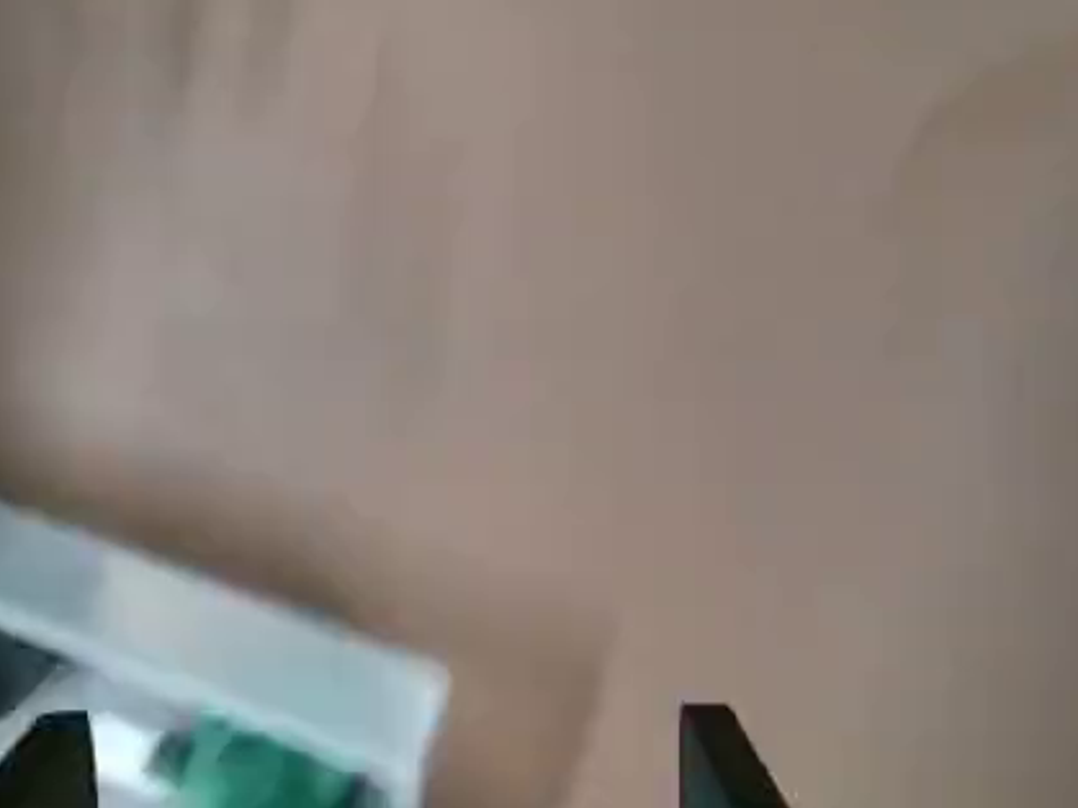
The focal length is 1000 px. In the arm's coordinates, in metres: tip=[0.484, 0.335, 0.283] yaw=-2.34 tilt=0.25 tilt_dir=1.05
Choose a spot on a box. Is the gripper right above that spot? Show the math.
Box: pixel (137, 618)
Where the gripper would land: (591, 381)
Offset right in the image ≈ -0.198 m
Offset up in the image ≈ -0.111 m
Image right, in the arm's axes = (cos(yaw), sin(yaw)) = (cos(-2.34), sin(-2.34)) = (-0.696, -0.718)
Image up, in the arm's axes = (-sin(yaw), cos(yaw)) = (0.718, -0.696)
Move = offset right × image right + offset up × image up = -0.198 × (-0.696, -0.718) + (-0.111) × (0.718, -0.696) = (0.058, 0.219) m
Target = tip + move = (0.484, 0.335) + (0.058, 0.219) = (0.542, 0.554) m
Distance to move = √(0.058² + 0.219²) = 0.227 m
Lined up (within 0.02 m)? 0.227 ≥ 0.02, so no
